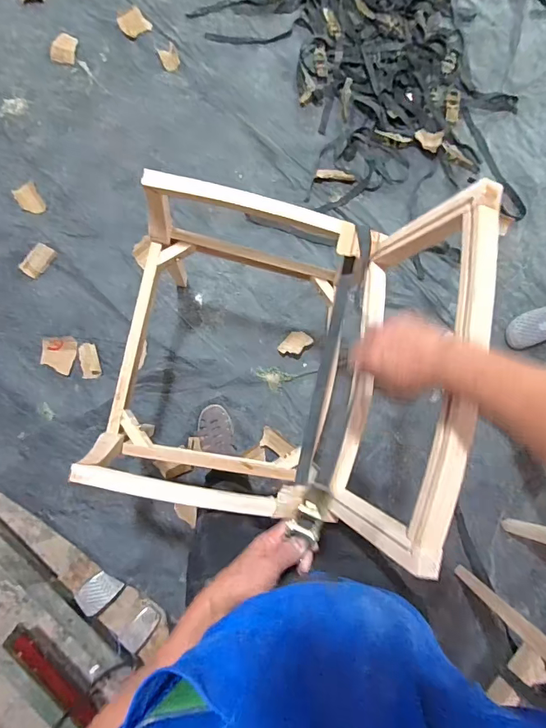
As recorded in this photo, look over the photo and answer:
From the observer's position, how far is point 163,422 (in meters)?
1.36

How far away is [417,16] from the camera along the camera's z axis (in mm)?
1457

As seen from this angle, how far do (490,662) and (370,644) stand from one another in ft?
4.22

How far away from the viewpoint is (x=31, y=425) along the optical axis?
1309 millimetres

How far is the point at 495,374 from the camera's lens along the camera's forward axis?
1.364ft

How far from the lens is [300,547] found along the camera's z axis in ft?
1.88

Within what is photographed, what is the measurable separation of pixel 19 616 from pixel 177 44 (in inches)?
73.76

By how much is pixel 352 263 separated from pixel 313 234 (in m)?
0.59

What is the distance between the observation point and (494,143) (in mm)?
1474

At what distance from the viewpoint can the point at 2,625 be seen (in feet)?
4.21

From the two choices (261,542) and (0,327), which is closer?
(261,542)

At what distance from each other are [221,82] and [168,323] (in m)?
0.83

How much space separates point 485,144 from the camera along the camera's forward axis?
1473 millimetres

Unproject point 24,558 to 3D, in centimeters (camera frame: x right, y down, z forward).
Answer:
(-67.3, 52.7, 116.3)

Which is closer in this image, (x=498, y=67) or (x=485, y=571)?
(x=485, y=571)

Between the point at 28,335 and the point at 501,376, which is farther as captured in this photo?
the point at 28,335

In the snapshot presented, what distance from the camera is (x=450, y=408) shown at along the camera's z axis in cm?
53.3

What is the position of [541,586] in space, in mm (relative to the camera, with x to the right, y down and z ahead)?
(849, 704, 1357)

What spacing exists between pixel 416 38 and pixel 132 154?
1035mm

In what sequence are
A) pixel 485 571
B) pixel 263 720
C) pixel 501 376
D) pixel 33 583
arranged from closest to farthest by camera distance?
pixel 263 720
pixel 501 376
pixel 33 583
pixel 485 571

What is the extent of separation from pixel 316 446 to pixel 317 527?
0.28 metres

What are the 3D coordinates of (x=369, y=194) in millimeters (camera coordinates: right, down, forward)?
(323, -567, 1442)

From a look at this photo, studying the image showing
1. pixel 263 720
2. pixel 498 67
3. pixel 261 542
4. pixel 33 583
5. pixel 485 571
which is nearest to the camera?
pixel 263 720
